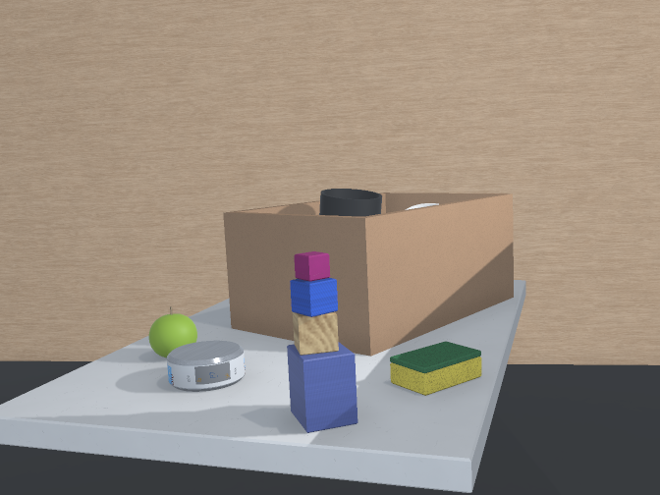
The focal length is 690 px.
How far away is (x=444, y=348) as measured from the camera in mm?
760

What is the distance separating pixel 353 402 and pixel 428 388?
103 mm

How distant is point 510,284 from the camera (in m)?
1.112

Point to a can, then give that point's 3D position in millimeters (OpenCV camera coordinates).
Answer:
[205,365], at (-133, 126, 744)

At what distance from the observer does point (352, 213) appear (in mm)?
980

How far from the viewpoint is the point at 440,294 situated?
955mm

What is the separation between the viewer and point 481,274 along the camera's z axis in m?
1.040

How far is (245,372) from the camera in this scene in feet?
2.593

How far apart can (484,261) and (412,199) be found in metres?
0.222

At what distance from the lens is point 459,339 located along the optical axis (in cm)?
89.7

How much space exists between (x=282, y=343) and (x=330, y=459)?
34.0cm

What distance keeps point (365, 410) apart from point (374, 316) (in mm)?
190

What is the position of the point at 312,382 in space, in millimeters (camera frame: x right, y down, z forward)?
(-15, 121, 619)

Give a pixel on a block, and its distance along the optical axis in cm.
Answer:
(322, 388), 62.3 cm

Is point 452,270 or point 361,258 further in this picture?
point 452,270

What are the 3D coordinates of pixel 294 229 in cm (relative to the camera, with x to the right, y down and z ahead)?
(-4.6, -2.4, 90.3)

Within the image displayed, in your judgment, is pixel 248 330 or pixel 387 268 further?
pixel 248 330

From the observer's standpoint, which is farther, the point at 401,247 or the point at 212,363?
the point at 401,247

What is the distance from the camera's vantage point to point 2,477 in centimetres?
239.9

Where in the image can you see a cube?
(313,297)
